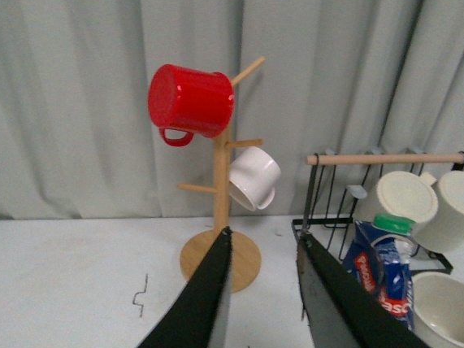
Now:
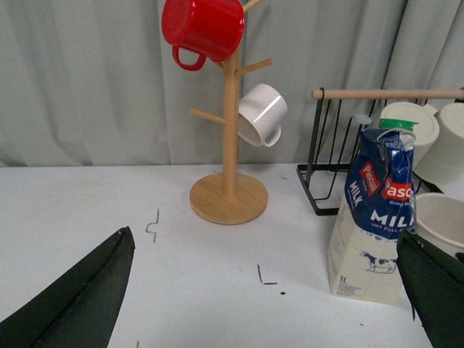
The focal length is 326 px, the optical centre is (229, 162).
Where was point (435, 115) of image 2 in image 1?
[434, 185]
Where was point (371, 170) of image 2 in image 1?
[367, 263]
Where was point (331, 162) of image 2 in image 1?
[327, 215]
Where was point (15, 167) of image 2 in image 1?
[1, 220]
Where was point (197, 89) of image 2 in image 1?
[187, 149]
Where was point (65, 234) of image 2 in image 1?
[48, 306]
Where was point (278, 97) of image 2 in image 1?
[270, 161]
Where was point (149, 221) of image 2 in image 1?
[136, 290]
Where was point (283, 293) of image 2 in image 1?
out of view
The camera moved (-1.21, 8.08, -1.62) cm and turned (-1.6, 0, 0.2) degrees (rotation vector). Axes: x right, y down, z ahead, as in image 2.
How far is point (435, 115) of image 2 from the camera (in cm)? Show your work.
Match in image 1: (434, 185)
Lens distortion: small
With the camera's turn undone = (434, 185) rotated by (1.6, 0, -0.2) degrees = (434, 175)
Disparity in y = 175 - 115 = 60 px
Pixels from centre = 175 - 162 = 13 px
Depth = (focal length * move down - pixels from centre * move ahead) / disparity = (326 * 8.08 - 13 * (-1.62)) / 60 = (2634.08 - (-21.06)) / 60 = 2655.14 / 60 = 44.3 cm
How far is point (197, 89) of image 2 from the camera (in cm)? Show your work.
Match in image 1: (187, 149)
Lens distortion: small
With the camera's turn undone = (187, 149) rotated by (1.6, 0, -0.2) degrees = (187, 140)
Disparity in y = 140 - 89 = 51 px
Pixels from centre = 140 - 162 = -22 px
Depth = (focal length * move down - pixels from centre * move ahead) / disparity = (326 * 8.08 - (-22) * (-1.62)) / 51 = (2634.08 - 35.64) / 51 = 2598.44 / 51 = 50.9 cm
